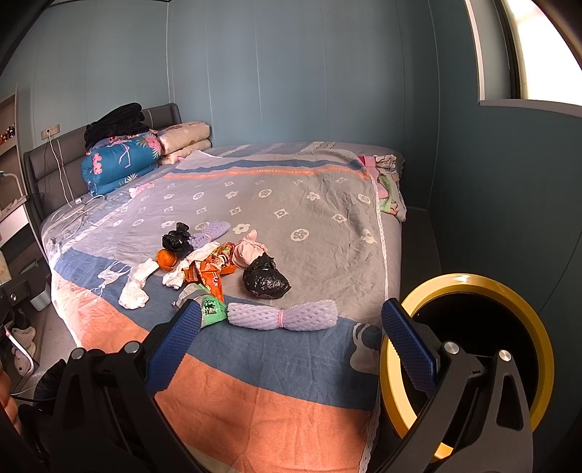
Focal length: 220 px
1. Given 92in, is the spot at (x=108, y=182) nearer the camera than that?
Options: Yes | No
Yes
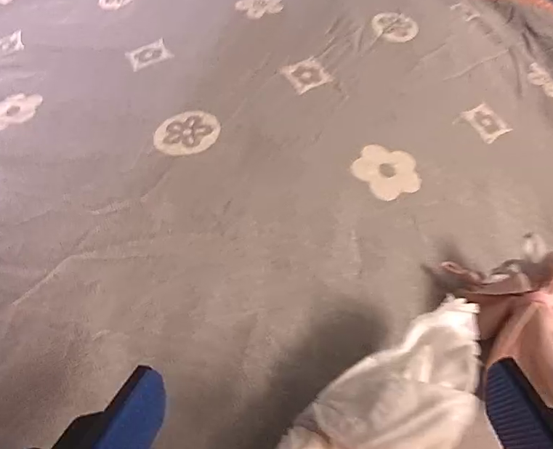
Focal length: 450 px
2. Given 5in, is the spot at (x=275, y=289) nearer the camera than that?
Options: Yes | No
No
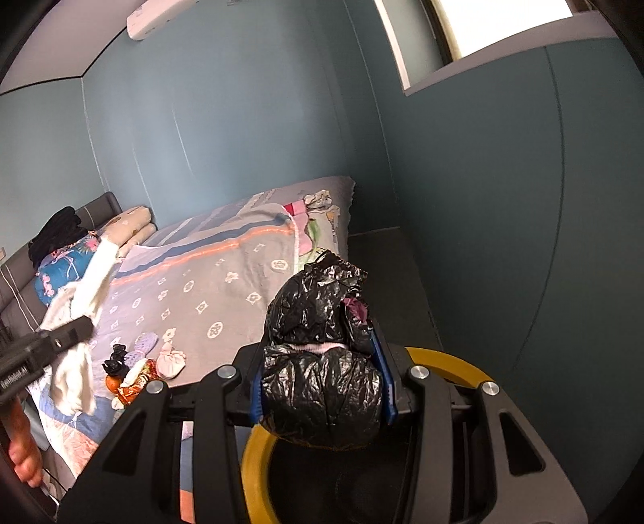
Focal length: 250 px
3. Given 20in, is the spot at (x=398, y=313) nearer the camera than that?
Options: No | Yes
No
